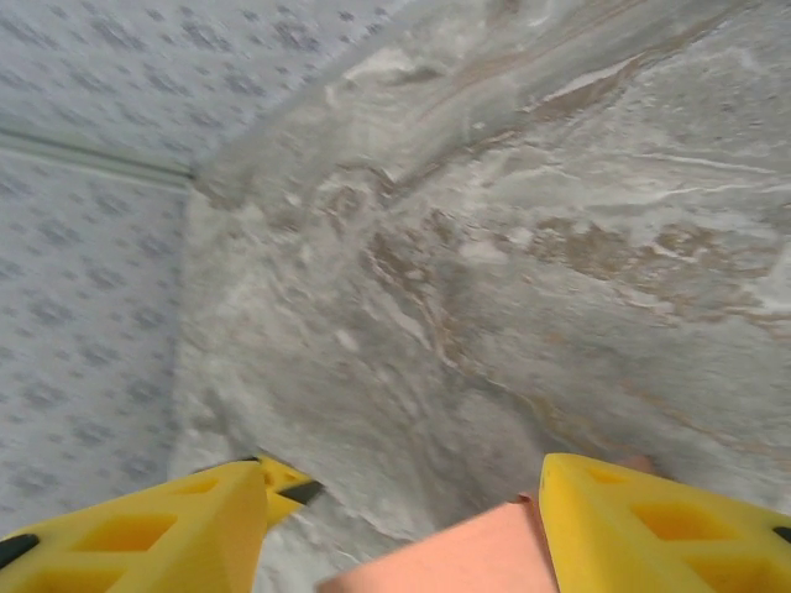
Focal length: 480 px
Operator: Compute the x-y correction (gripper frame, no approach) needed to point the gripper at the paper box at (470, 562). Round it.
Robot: Right 3 centimeters; down 10 centimeters.
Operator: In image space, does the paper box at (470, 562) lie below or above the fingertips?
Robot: Below.
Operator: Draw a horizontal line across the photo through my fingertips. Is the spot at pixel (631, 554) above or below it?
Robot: Below.
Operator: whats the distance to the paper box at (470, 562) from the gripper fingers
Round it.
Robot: 11 centimeters.
